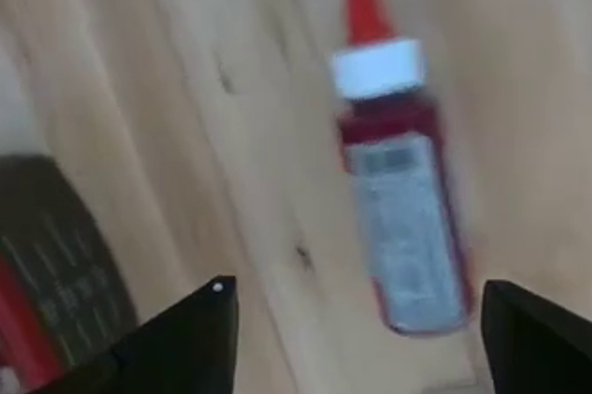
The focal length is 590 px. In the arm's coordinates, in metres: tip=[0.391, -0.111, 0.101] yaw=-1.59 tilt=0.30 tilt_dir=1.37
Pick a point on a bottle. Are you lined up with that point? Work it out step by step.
Bottle: at (397, 224)
Going straight down, the gripper lands at: (413, 190)
Gap right in the image ≈ -0.004 m
Gap up in the image ≈ -0.012 m
Image right, in the arm's axes = (cos(yaw), sin(yaw)) = (cos(-1.59), sin(-1.59)) = (-0.019, -1.000)
Image up, in the arm's axes = (-sin(yaw), cos(yaw)) = (1.000, -0.019)
Move = gap right * image right + gap up * image up = -0.004 * (-0.019, -1.000) + (-0.012) * (1.000, -0.019) = (-0.012, 0.004) m
Target = tip + move = (0.391, -0.111) + (-0.012, 0.004) = (0.379, -0.107) m
Length of the move = sqrt((-0.012)^2 + 0.004^2) = 0.013 m
Lined up (within 0.02 m)? 0.013 < 0.02, so yes
